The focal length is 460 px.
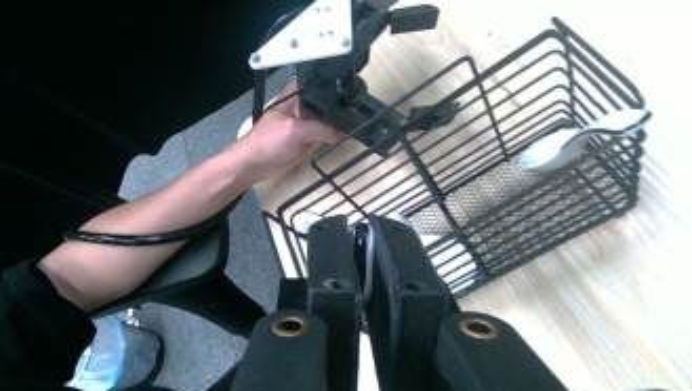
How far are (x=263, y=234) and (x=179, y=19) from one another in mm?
619

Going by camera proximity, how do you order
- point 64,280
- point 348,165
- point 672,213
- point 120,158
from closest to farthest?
1. point 348,165
2. point 672,213
3. point 64,280
4. point 120,158

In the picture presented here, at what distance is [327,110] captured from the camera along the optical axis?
14.75 inches

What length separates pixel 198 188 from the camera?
43.3cm

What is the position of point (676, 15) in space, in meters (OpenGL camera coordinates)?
(0.253, 0.138, -0.378)

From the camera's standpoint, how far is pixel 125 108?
1295 mm

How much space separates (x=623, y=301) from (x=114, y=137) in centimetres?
140.6

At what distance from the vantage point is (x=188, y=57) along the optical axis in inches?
47.41

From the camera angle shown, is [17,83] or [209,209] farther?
[17,83]

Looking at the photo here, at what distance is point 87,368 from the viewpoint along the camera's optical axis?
42.50 inches

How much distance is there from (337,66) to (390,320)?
30.2cm

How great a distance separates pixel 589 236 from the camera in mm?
340

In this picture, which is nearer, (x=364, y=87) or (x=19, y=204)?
(x=364, y=87)

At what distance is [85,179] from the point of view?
1.26m

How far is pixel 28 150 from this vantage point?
3.698 ft

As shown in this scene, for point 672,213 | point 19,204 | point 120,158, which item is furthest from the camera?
point 120,158

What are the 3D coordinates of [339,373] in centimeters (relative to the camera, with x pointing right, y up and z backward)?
(-0.1, -3.1, -7.9)

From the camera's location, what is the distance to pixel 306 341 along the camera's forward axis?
0.07m

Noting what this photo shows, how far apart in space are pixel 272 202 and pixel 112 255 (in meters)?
0.17

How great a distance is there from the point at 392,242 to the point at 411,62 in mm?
417

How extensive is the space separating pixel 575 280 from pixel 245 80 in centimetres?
114.6

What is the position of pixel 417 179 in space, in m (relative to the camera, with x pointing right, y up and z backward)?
(0.063, 0.014, -0.418)

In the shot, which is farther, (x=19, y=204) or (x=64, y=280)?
(x=19, y=204)
